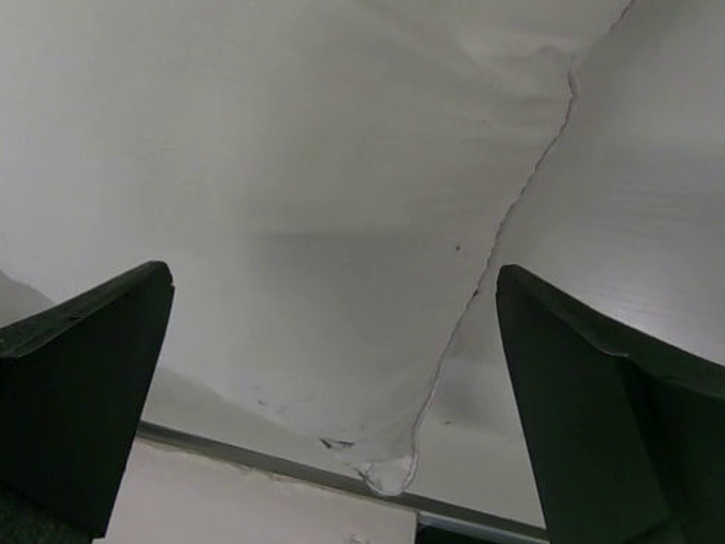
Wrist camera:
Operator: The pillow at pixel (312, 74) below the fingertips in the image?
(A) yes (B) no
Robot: (B) no
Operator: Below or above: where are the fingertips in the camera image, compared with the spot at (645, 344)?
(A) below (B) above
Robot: (B) above
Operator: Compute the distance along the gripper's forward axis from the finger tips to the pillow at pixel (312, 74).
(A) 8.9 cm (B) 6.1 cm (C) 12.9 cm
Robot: (A) 8.9 cm
